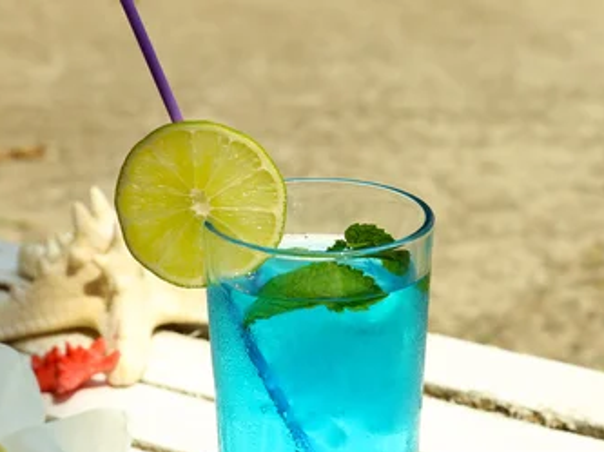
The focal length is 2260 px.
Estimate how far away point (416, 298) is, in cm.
68.7
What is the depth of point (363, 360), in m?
0.681
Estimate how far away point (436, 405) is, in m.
0.892
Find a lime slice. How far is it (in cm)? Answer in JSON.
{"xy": [198, 196], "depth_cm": 68.7}
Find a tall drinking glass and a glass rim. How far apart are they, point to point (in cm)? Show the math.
Tall drinking glass: at (320, 402), depth ≈ 68.2 cm
Glass rim: at (338, 253), depth ≈ 65.9 cm
Offset across the image ≈ 4.4 cm
Depth offset = 68.2 - 65.9 = 2.3 cm
Distance = √(offset across the image² + depth offset²) = √(4.4² + 2.3²) = 5.0 cm
